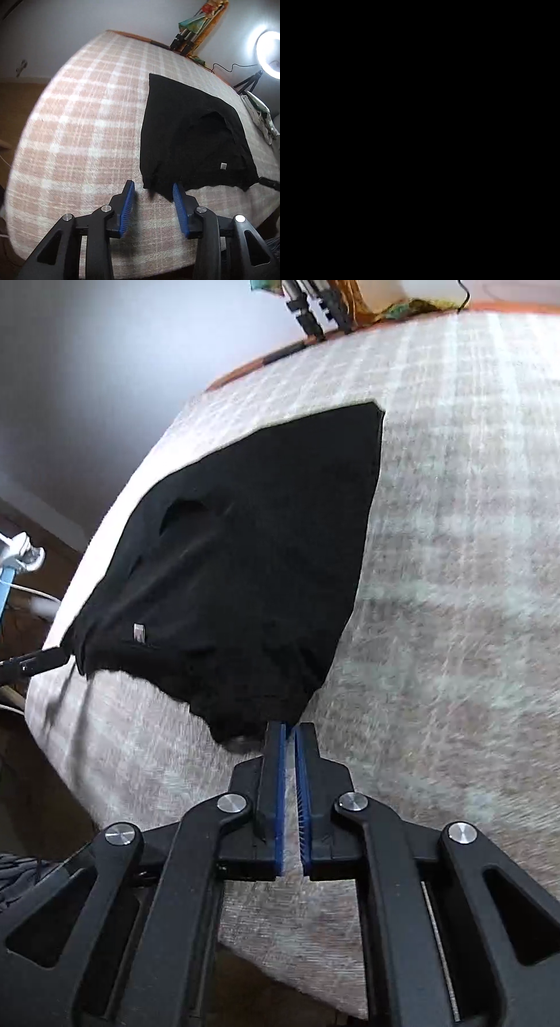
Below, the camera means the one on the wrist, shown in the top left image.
* **distance camera to the checked bed at (82,133):** 0.143 meters
* **camera-to-spot at (74,204) distance:** 0.105 meters
* **depth of the spot at (180,260):** 0.101 meters
